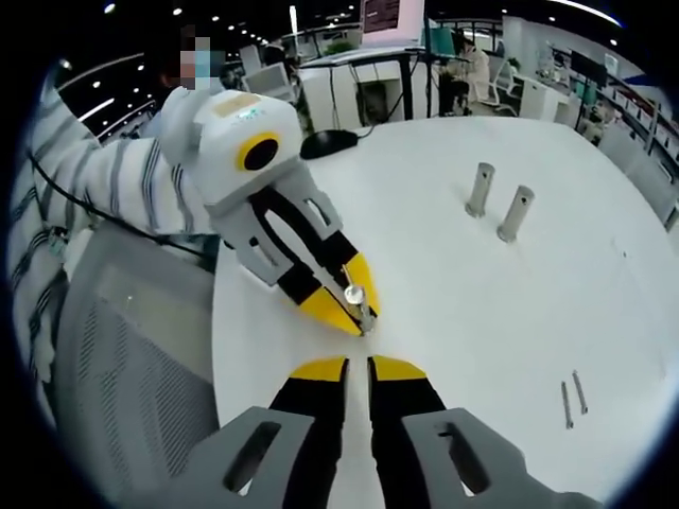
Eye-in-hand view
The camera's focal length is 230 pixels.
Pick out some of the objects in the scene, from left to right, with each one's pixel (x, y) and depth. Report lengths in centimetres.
- white office chair: [272, 81]; 167.7 cm
- black computer mouse: [324, 143]; 36.0 cm
- metal cylinder: [474, 207]; 22.9 cm
- metal cylinder: [524, 196]; 16.0 cm

